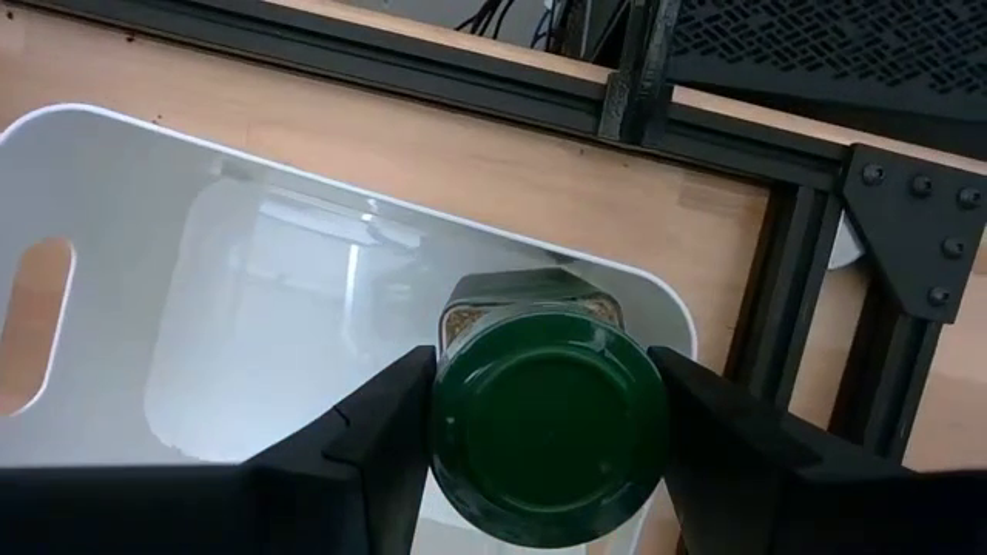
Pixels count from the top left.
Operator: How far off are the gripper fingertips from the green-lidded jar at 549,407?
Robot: 2.7 centimetres
